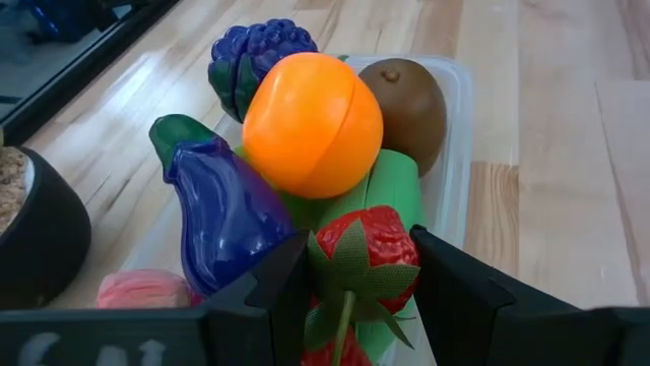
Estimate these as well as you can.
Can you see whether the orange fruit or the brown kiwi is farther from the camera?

brown kiwi

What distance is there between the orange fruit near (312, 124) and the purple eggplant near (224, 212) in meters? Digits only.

0.039

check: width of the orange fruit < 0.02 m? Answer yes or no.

No

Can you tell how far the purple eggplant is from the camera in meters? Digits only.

0.098

